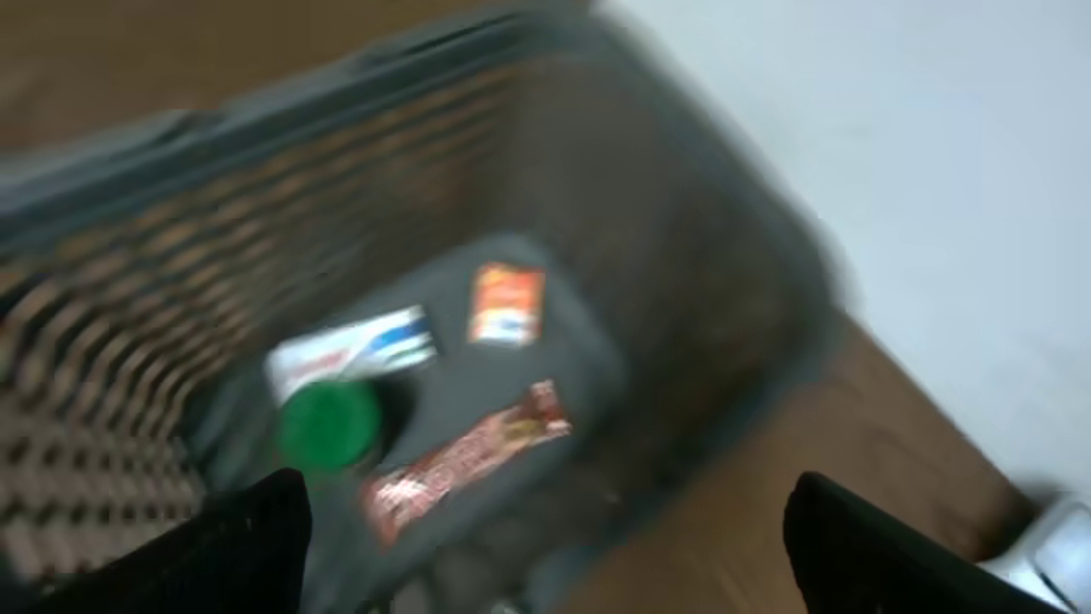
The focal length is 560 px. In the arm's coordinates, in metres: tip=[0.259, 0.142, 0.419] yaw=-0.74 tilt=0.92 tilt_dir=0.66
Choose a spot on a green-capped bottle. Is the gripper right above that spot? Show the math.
Green-capped bottle: at (329, 425)
Spot straight below the gripper: (439, 554)
Offset right in the picture: about -0.088 m
Offset up in the picture: about 0.081 m
Picture right, in the arm's axes = (cos(yaw), sin(yaw)) = (cos(-0.74), sin(-0.74)) = (0.738, -0.674)
Picture up, in the arm's axes = (-sin(yaw), cos(yaw)) = (0.674, 0.738)
Move = offset right * picture right + offset up * picture up = -0.088 * (0.738, -0.674) + 0.081 * (0.674, 0.738) = (-0.010, 0.119) m
Target = tip + move = (0.259, 0.142) + (-0.010, 0.119) = (0.249, 0.261) m
Distance to move = sqrt((-0.010)^2 + 0.119^2) = 0.119 m
Lined up (within 0.02 m)? 0.119 >= 0.02, so no
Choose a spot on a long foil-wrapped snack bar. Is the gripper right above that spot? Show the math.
Long foil-wrapped snack bar: at (464, 456)
Spot straight below the gripper: (439, 554)
Offset right in the picture: about 0.014 m
Offset up in the picture: about 0.078 m
Picture right, in the arm's axes = (cos(yaw), sin(yaw)) = (cos(-0.74), sin(-0.74)) = (0.738, -0.674)
Picture up, in the arm's axes = (-sin(yaw), cos(yaw)) = (0.674, 0.738)
Move = offset right * picture right + offset up * picture up = 0.014 * (0.738, -0.674) + 0.078 * (0.674, 0.738) = (0.063, 0.048) m
Target = tip + move = (0.259, 0.142) + (0.063, 0.048) = (0.322, 0.190) m
Distance to move = sqrt(0.063^2 + 0.048^2) = 0.079 m
Lined up (within 0.02 m)? 0.079 >= 0.02, so no
